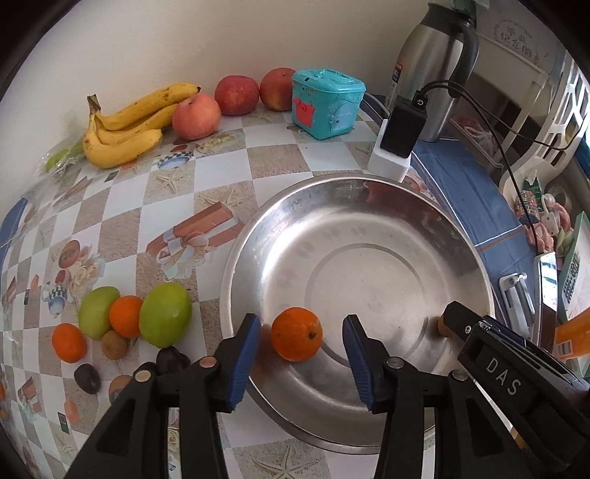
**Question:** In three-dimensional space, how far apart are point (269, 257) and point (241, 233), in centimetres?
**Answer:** 3.2 centimetres

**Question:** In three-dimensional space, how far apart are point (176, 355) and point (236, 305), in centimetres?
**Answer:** 6.1 centimetres

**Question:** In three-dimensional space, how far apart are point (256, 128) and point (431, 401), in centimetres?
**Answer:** 34.6 centimetres

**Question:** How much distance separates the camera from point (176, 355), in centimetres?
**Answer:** 13.6 centimetres

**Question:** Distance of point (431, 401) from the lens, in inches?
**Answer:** 2.4 inches

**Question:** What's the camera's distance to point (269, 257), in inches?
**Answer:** 7.3 inches

